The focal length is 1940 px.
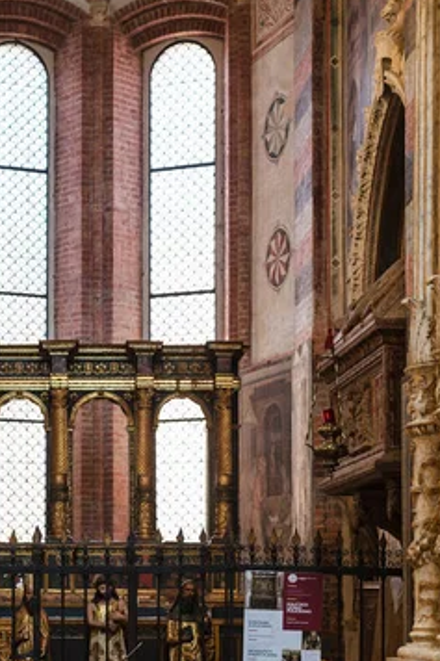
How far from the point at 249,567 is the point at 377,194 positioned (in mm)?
5689

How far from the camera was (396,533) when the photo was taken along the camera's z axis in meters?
15.4

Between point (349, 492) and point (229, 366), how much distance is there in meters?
6.85

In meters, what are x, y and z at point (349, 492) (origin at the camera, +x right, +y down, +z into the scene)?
(1.06, 1.32, 15.90)

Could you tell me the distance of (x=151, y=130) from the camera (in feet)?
89.8

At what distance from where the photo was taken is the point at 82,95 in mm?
26951

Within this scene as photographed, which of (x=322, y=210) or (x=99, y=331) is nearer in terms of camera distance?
(x=322, y=210)

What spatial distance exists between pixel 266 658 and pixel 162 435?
12063mm

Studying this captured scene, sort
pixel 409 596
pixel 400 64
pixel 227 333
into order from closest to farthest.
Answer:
pixel 409 596, pixel 400 64, pixel 227 333

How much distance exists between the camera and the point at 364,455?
14.3 meters

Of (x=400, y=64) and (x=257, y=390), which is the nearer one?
(x=400, y=64)

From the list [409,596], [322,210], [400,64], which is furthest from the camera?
[322,210]

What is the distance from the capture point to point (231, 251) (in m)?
25.7

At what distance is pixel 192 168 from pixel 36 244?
7.98ft

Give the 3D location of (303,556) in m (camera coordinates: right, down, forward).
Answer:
(0.86, 2.32, 20.15)

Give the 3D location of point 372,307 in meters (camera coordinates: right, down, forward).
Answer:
(1.32, -0.20, 16.86)

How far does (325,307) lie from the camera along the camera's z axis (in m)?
20.8

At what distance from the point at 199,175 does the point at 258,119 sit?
5.95 ft

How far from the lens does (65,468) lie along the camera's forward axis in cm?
2235

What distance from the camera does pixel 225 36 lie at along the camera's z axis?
2664cm

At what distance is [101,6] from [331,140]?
725cm

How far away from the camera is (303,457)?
21551mm

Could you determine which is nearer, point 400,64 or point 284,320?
point 400,64
